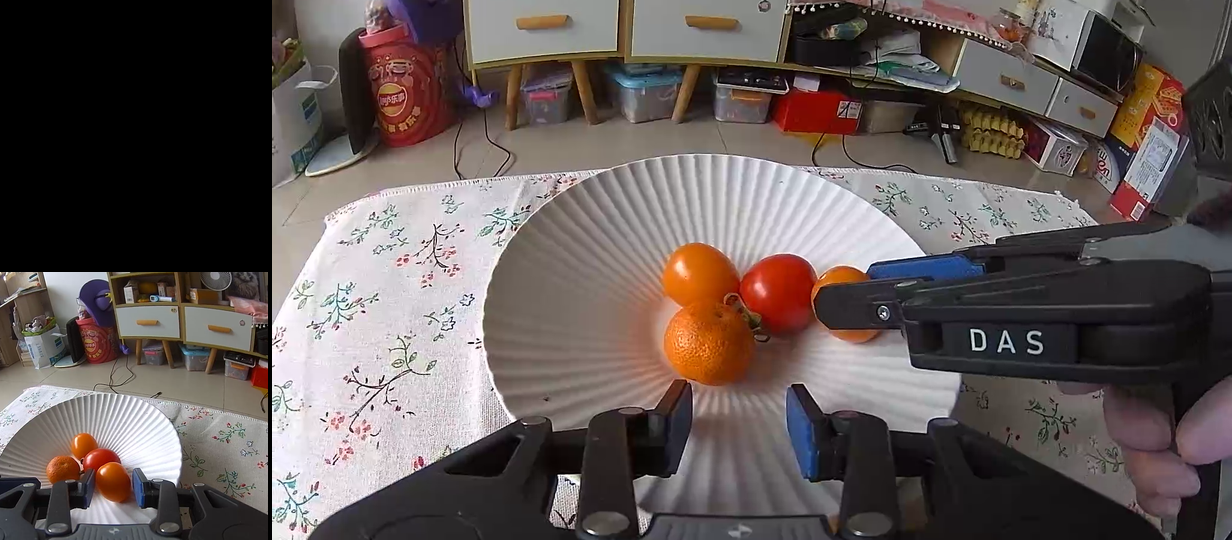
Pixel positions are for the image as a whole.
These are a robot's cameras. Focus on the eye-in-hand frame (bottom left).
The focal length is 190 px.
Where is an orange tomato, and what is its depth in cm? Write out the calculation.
Pixel: (84, 445)
Endpoints: (71, 451), (93, 437)
Span in pixels = sqrt((93 - 71)**2 + (451 - 437)**2) = 26 px
Physical span ~ 3.0 cm
Distance from the camera = focal length * physical span / span in pixels = 190 * 3.0 / 26 = 21.9 cm
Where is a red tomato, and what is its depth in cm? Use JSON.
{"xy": [101, 458], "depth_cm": 18.2}
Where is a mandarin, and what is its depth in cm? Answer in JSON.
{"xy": [63, 469], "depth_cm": 18.6}
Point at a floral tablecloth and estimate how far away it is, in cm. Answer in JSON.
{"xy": [255, 454], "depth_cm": 18.7}
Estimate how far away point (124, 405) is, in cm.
24.4
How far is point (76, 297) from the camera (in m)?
1.223
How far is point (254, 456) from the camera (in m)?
0.186
